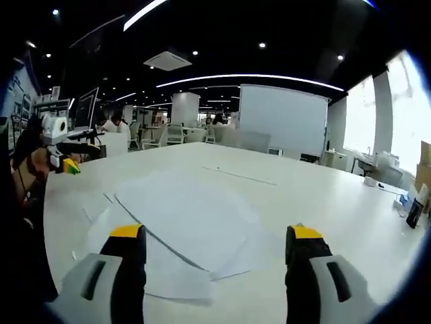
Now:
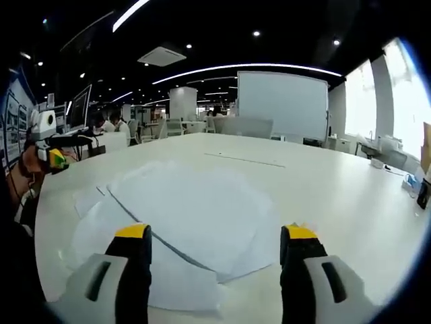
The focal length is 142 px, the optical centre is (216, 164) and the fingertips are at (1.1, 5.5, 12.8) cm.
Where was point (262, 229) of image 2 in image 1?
[249, 240]
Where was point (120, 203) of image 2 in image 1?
[129, 211]
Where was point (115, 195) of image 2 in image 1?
[123, 203]
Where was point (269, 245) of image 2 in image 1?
[254, 254]
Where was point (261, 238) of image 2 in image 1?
[249, 246]
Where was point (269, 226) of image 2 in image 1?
[256, 238]
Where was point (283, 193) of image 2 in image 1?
[272, 210]
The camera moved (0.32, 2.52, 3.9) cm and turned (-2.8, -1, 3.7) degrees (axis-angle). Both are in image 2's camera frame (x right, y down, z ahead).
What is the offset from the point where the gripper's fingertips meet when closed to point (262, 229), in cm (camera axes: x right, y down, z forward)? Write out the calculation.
Match in image 1: (249, 240)
Lens distortion: too large to triangulate
Estimated depth ≈ 16.4 cm
Right of the camera ≈ 6.0 cm
Down from the camera ≈ 8.5 cm
Offset = (right, down, depth) - fingertips = (6.0, 8.5, 16.4) - (1.1, 5.5, 12.8) = (4.9, 3.0, 3.6) cm
Between the fingers? no
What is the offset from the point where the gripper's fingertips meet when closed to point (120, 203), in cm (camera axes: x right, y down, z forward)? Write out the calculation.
Match in image 1: (129, 211)
Lens distortion: too large to triangulate
Estimated depth ≈ 20.1 cm
Right of the camera ≈ -16.7 cm
Down from the camera ≈ 6.9 cm
Offset = (right, down, depth) - fingertips = (-16.7, 6.9, 20.1) - (1.1, 5.5, 12.8) = (-17.8, 1.4, 7.3) cm
Between the fingers? no
